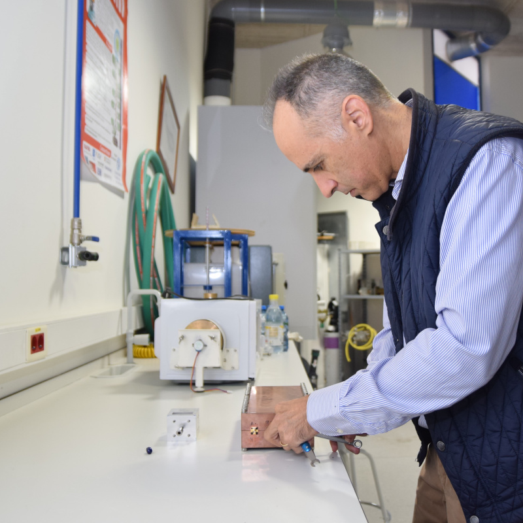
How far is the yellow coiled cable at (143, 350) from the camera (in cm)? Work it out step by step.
Edge pixels: (132, 351), (154, 350)
Actual size ~ 9.3 cm
Size in the image = sqrt((154 - 132)**2 + (351 - 350)**2) = 22 px
Focal length ~ 500 px
Distance from the camera = focal length * actual size / size in the image = 500 * 9.3 / 22 = 211.4 cm
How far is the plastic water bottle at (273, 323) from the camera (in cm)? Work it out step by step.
Edge pixels: (274, 293), (274, 353)
Actual size ~ 27.8 cm
Size in the image = 353 - 293 = 60 px
Distance from the camera = focal length * actual size / size in the image = 500 * 27.8 / 60 = 231.7 cm
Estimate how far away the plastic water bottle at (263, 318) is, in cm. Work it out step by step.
Edge pixels: (264, 305), (262, 334)
Actual size ~ 14.4 cm
Size in the image = sqrt((264 - 262)**2 + (334 - 305)**2) = 29 px
Distance from the camera = focal length * actual size / size in the image = 500 * 14.4 / 29 = 248.3 cm
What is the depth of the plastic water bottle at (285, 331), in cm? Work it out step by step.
Edge pixels: (283, 305), (287, 351)
Actual size ~ 24.0 cm
Size in the image = sqrt((287 - 283)**2 + (351 - 305)**2) = 46 px
Distance from the camera = focal length * actual size / size in the image = 500 * 24.0 / 46 = 260.9 cm
